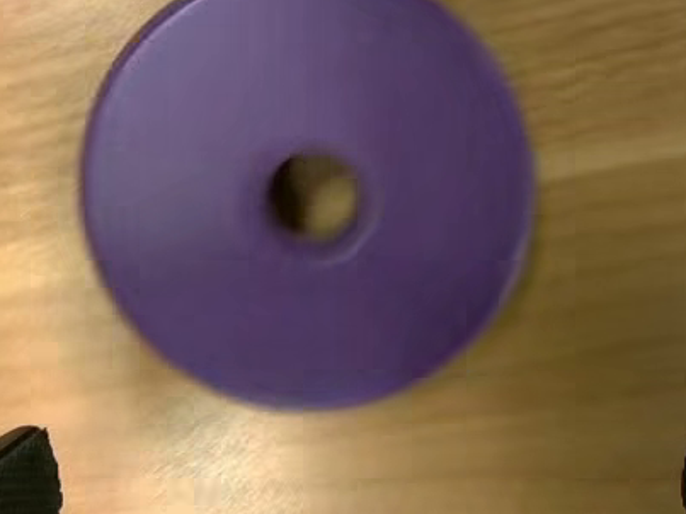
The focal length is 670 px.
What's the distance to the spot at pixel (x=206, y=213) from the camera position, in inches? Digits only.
4.2
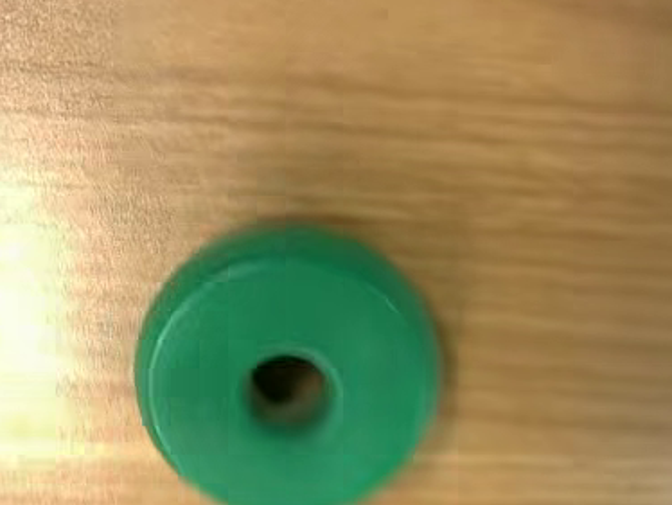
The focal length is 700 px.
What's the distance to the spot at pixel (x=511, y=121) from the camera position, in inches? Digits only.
5.4
